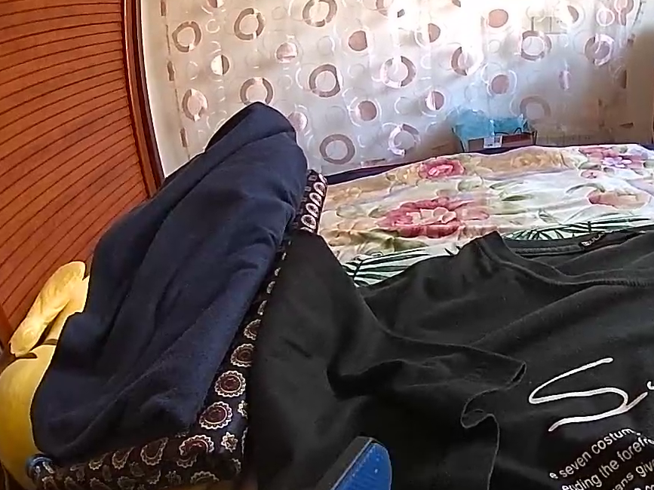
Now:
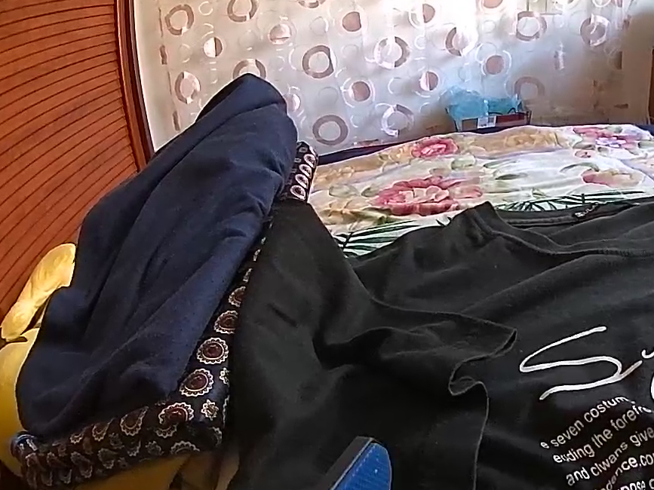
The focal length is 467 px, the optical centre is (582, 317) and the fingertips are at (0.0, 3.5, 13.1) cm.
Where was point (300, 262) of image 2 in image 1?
[314, 295]
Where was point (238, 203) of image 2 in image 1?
[251, 235]
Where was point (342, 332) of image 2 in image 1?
[355, 363]
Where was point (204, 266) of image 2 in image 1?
[219, 299]
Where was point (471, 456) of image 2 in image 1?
[483, 487]
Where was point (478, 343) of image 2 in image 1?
[489, 375]
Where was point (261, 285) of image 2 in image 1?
[276, 319]
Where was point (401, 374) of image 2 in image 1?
[414, 406]
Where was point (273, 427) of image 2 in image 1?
[291, 460]
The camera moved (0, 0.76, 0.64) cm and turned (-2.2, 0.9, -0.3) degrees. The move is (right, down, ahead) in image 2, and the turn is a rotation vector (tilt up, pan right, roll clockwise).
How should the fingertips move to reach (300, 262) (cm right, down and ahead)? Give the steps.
Match in image 1: (314, 295)
Lens distortion: too large to triangulate
Estimated depth ≈ 20.6 cm
Right of the camera ≈ -14.4 cm
Down from the camera ≈ -2.8 cm
From the fingertips = (right, down, depth) - fingertips = (-14.4, -2.8, 20.6) - (0.0, 3.5, 13.1) = (-14.4, -6.3, 7.5) cm
Would the fingertips close on that exact spot? no
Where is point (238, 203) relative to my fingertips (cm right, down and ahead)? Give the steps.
Match in image 1: (251, 235)
Lens distortion: too large to triangulate
Estimated depth ≈ 20.3 cm
Right of the camera ≈ -19.2 cm
Down from the camera ≈ -6.3 cm
From the fingertips = (right, down, depth) - fingertips = (-19.2, -6.3, 20.3) - (0.0, 3.5, 13.1) = (-19.2, -9.8, 7.2) cm
Would the fingertips close on that exact spot? no
